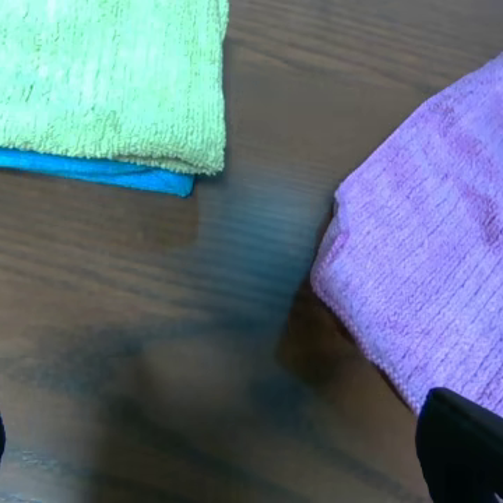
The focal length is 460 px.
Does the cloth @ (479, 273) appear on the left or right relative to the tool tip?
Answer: right
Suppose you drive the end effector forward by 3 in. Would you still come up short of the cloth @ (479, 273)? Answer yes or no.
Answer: yes
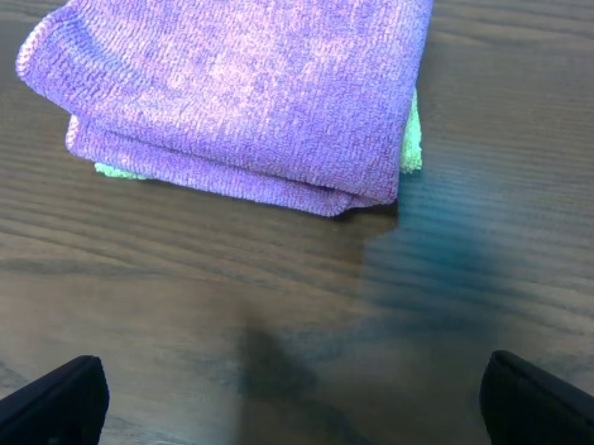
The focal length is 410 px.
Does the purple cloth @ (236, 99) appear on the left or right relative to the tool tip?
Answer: left
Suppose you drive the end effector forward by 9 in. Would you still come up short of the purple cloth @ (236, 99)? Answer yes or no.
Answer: no
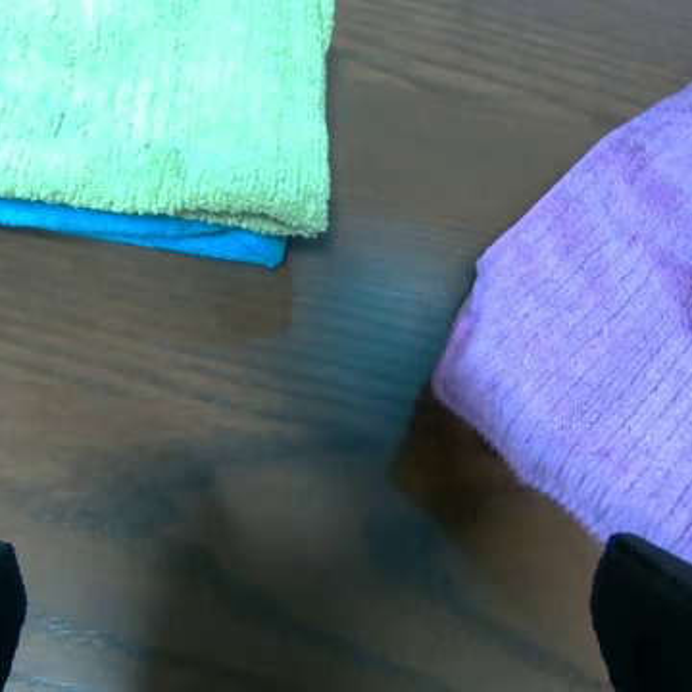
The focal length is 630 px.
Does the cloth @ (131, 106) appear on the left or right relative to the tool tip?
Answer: left
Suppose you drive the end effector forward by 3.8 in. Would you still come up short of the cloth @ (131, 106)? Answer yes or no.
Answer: yes
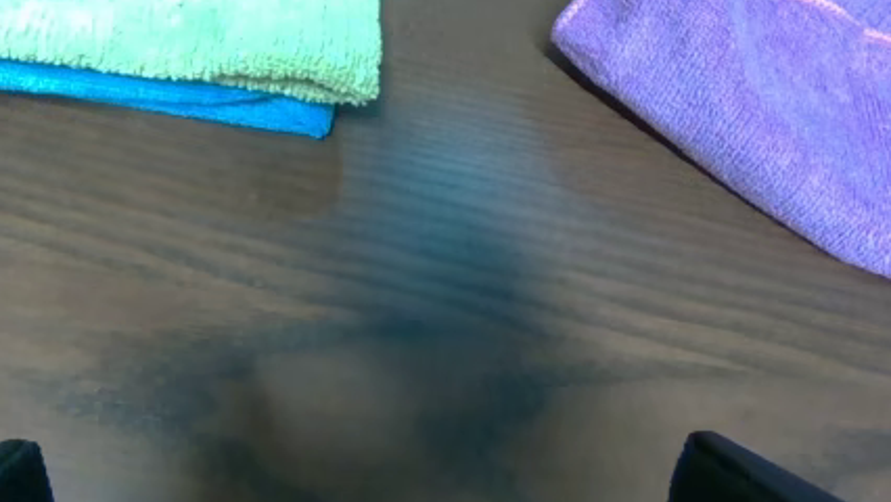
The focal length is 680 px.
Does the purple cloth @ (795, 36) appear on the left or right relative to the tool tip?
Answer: right
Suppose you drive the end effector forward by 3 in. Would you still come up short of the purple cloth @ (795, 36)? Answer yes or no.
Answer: yes
